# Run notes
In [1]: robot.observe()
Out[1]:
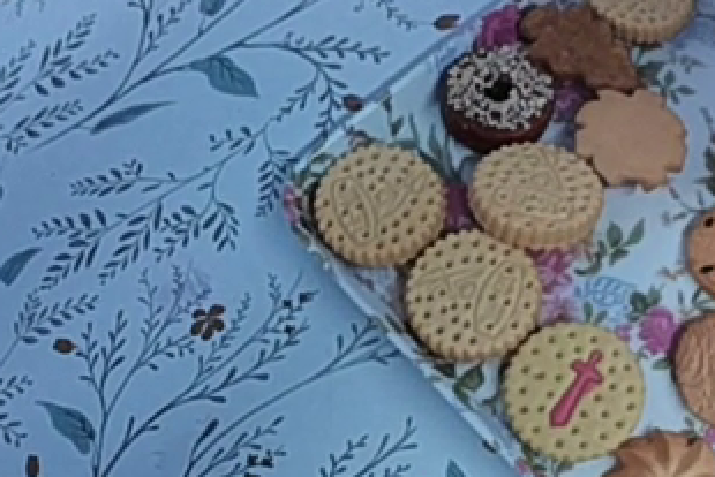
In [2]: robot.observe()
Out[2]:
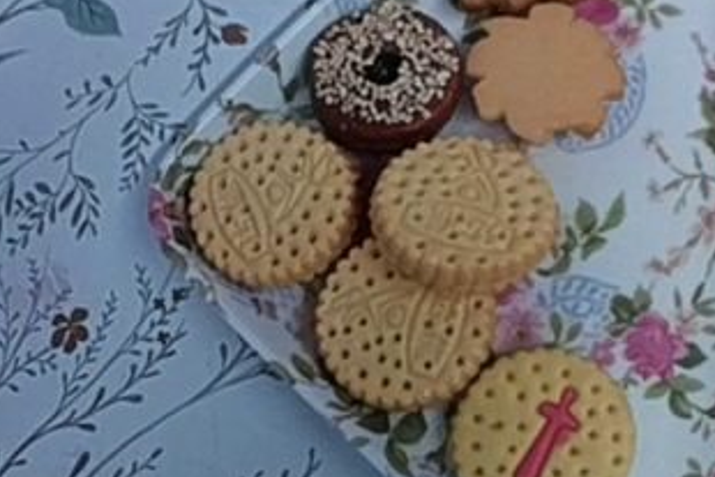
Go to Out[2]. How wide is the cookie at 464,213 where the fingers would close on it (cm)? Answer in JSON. {"value_cm": 5}
